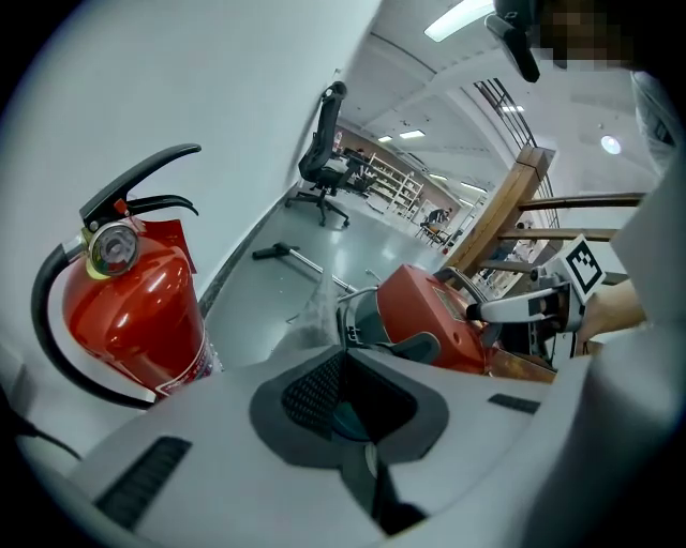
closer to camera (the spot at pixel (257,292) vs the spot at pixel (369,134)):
The spot at pixel (257,292).
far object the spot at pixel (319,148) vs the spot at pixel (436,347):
The spot at pixel (319,148).
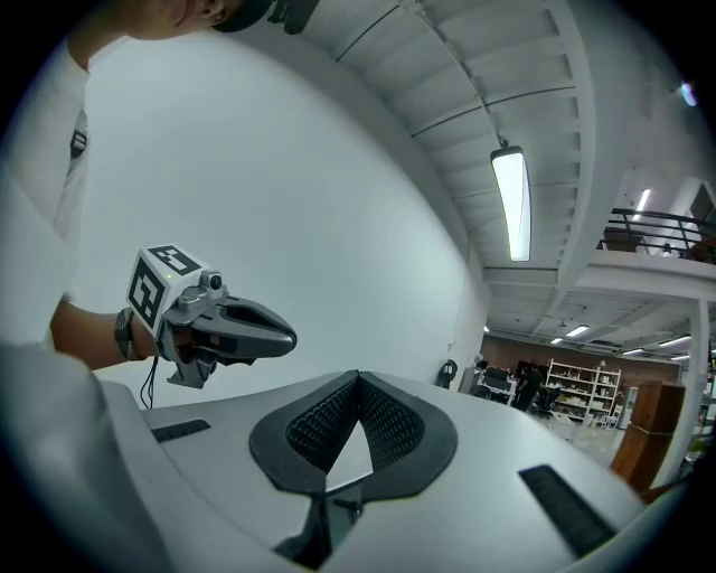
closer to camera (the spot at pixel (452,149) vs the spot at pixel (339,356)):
The spot at pixel (339,356).
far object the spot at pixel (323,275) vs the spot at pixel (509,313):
The spot at pixel (509,313).
